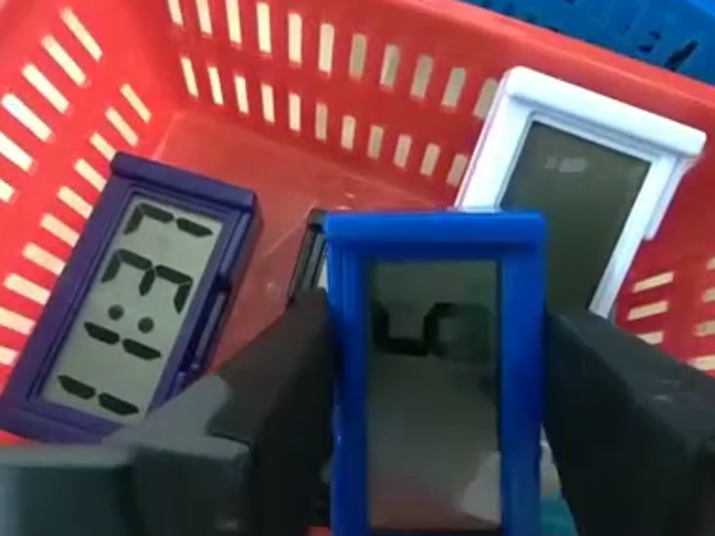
Give the depth of the grey display at (102, 380) relative to the camera.
119 mm
gripper aperture needed for the grey display at (102, 380)?
21 mm
Say which is nearer to the lens: the purple clock at (119, 346) or the blue clock at (434, 270).
the blue clock
How long is the grey display at (102, 380) please?
45 mm
